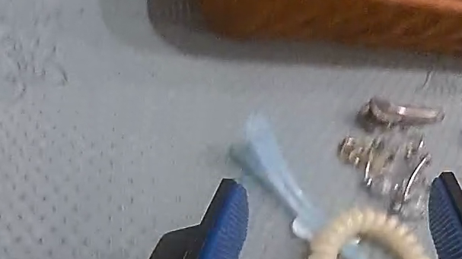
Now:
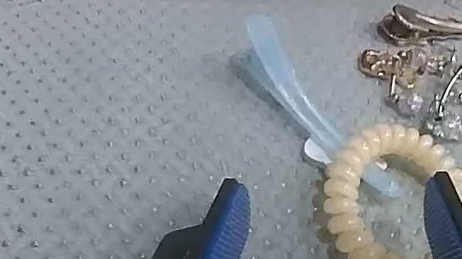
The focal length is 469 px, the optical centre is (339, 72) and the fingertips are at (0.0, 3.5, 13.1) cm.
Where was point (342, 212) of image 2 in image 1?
out of view
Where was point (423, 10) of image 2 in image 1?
[396, 99]
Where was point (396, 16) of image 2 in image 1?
[371, 108]
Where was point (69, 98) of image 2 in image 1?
[96, 178]
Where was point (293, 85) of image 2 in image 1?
[282, 171]
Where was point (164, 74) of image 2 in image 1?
[175, 160]
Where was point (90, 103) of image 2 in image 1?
[114, 183]
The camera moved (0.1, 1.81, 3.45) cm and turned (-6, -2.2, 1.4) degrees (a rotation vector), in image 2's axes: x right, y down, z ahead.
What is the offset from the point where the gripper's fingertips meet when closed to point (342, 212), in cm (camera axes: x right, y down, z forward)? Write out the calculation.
In image 1: out of view, so can't triangulate
Estimated depth ~ 13.1 cm
Right of the camera ~ 0.1 cm
Down from the camera ~ 4.1 cm
From the fingertips = (right, down, depth) - fingertips = (0.1, 4.1, 13.1) - (0.0, 3.5, 13.1) = (0.1, 0.6, 0.0) cm
Is that point where the fingertips would close? yes
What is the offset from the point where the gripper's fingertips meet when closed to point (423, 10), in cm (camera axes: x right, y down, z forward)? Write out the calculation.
In image 1: (396, 99)
Lens distortion: small
Corrected for the turn = (396, 99) rotated by (6, 2.2, -1.4) degrees = (414, 48)
Disparity in y = 48 - 10 = 38 px
Pixels from centre = 48 - 72 = -24 px
Depth = (focal length * move down - pixels from centre * move ahead) / disparity = (469 * 1.81 - (-24) * 3.45) / 38 = (848.89 - (-82.8)) / 38 = 931.69 / 38 = 24.5 cm
Right of the camera = (x - centre x) * depth / focal length = (423 - 339) * 24.5 / 469 = 4.4 cm
Down from the camera = (y - centre y) * depth / focal length = (10 - 72) * 24.5 / 469 = -3.2 cm
From the fingertips = (right, down, depth) - fingertips = (4.4, -3.2, 24.5) - (0.0, 3.5, 13.1) = (4.4, -6.7, 11.4) cm
Is that point where the fingertips would close? no
